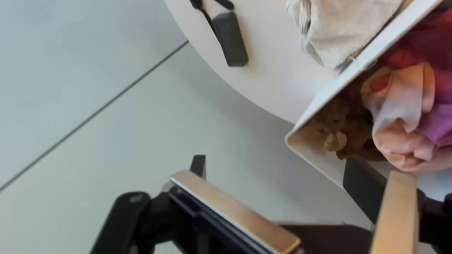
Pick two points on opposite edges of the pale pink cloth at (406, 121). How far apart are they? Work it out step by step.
Actual span ≈ 16.4 cm
Edges: (394, 71), (418, 171)
Span in the image = sqrt((418 - 394)^2 + (171 - 71)^2) = 103 px
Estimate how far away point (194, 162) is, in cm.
14.9
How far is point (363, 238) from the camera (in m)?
0.088
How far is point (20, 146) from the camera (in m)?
0.756
